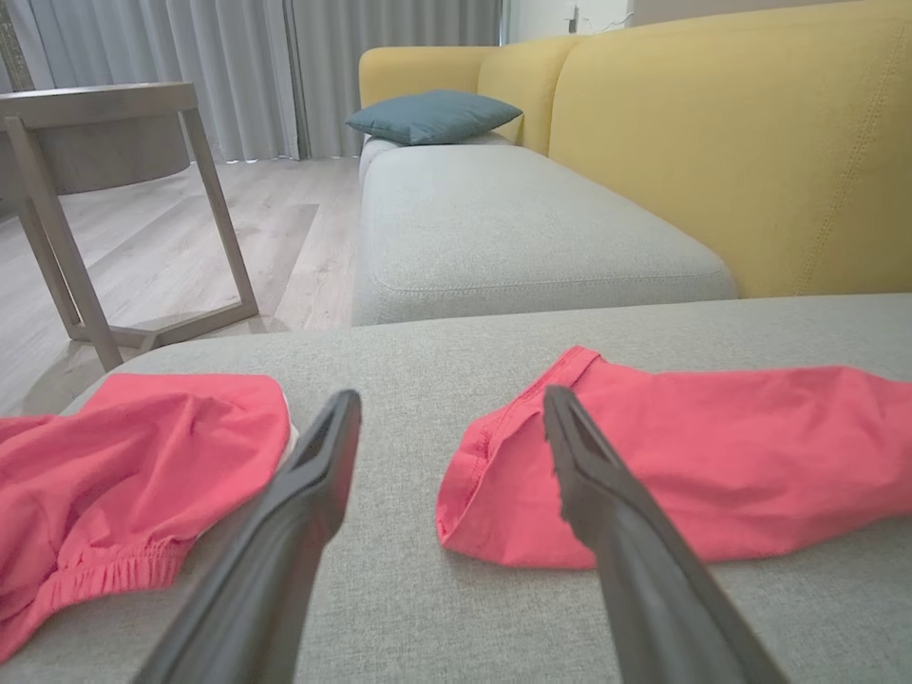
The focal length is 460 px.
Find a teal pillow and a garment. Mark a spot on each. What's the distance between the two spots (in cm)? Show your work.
Teal pillow: pixel (434, 117), depth ≈ 156.5 cm
Garment: pixel (788, 454), depth ≈ 22.8 cm
Gap across the image ≈ 90.7 cm
Depth gap = 156.5 − 22.8 = 133.7 cm
Straight-line distance = √(gap across the image² + depth gap²) = √(90.7² + 133.7²) = 161.6 cm
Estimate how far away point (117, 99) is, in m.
0.72
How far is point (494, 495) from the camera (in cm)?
22.8
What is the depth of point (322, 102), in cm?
329.6
